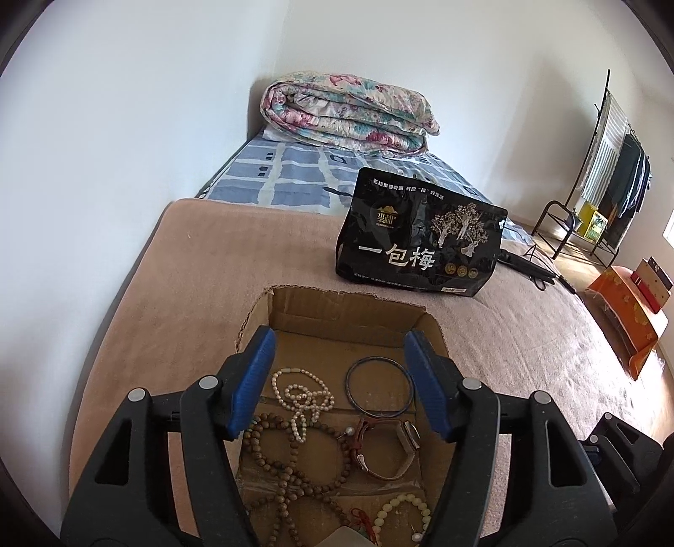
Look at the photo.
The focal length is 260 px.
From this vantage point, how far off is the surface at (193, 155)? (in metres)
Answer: Looks like 0.441 m.
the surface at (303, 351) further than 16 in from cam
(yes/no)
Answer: no
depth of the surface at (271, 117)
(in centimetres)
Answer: 82.3 cm, roughly.
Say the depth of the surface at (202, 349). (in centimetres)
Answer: Approximately 22.3 cm.
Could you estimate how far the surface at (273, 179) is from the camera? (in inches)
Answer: Its depth is about 23.9 in.
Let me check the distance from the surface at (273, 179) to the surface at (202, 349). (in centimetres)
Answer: Looks like 48.5 cm.
